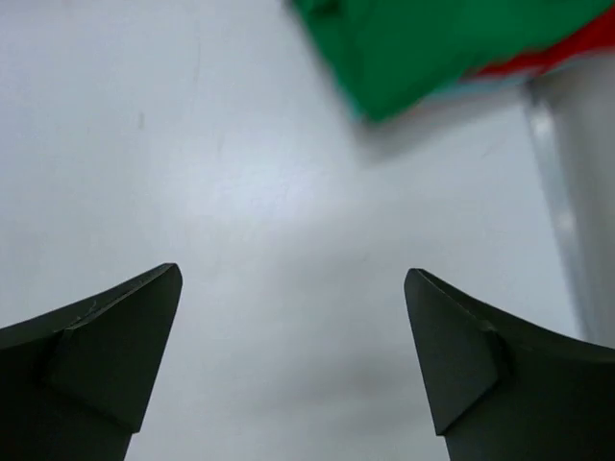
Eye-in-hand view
the green t-shirt at (432, 43) distance from the red t-shirt at (567, 52) ... 4.8 in.
farther from camera (pixel (122, 35) vs the red t-shirt at (567, 52)) ... Pixel (122, 35).
distance from camera to the green t-shirt at (432, 43) ... 12.1 in.
pixel (587, 313) depth estimate ... 14.3 in.
pixel (362, 414) camera distance ... 14.2 in.
